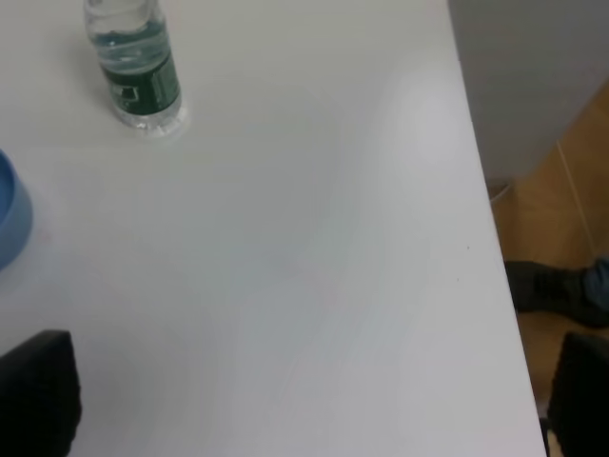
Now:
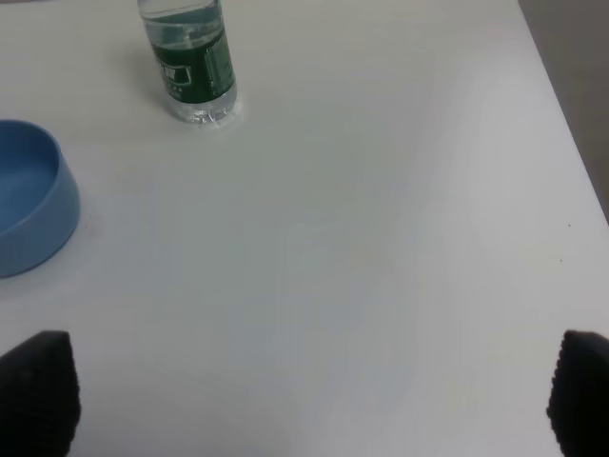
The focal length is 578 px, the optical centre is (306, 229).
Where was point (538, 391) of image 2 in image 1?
[427, 392]
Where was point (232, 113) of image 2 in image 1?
[177, 120]
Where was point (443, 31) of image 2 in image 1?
[378, 39]
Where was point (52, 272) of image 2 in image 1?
[9, 280]
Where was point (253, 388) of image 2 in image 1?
[195, 391]
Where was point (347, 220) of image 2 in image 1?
[281, 234]
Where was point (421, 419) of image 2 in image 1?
[333, 416]
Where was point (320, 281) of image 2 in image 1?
[255, 293]
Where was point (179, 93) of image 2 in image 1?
[126, 106]
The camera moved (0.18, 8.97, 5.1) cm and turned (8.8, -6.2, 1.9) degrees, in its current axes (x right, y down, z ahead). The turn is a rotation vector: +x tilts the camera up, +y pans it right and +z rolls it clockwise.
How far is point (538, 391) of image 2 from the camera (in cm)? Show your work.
Same point in image 1: (427, 392)
Lens distortion: small
Without the rotation = (427, 392) rotated by (-8.8, 6.2, -1.9) degrees = (511, 494)
Shift in y = 494 - 391 = 103 px
Pixels from centre = 494 - 229 = 265 px
Depth = (focal length × move down - pixels from centre × move ahead) / shift = (578 × 8.97 - 265 × 5.1) / 103 = (5184.66 - 1351.5) / 103 = 3833.16 / 103 = 37.2 cm
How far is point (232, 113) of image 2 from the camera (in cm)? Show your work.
Same point in image 1: (177, 120)
Lens distortion: small
Without the rotation = (177, 120) rotated by (-8.8, 6.2, -1.9) degrees = (241, 214)
Shift in y = 214 - 113 = 101 px
Pixels from centre = 214 - 229 = -15 px
Depth = (focal length × move down - pixels from centre × move ahead) / shift = (578 × 8.97 - (-15) × 5.1) / 101 = (5184.66 - (-76.5)) / 101 = 5261.16 / 101 = 52.1 cm
